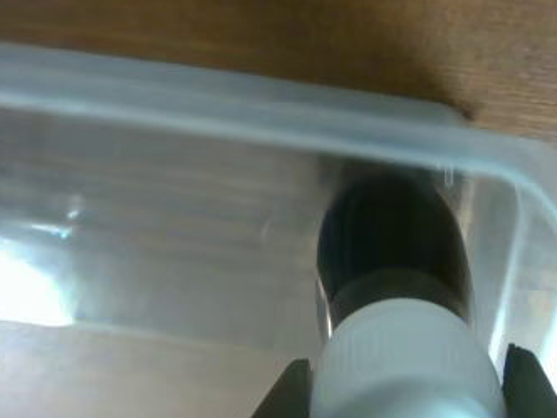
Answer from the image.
1. What depth does the camera see the point at (393, 410) at, in meters? Just the number.
0.068
2. Estimate how far from the lens the point at (472, 64) is. Give it in meters. Just the number.
0.178
3. i need the depth for the point at (478, 190)
Give it in meters. Just the number.
0.191
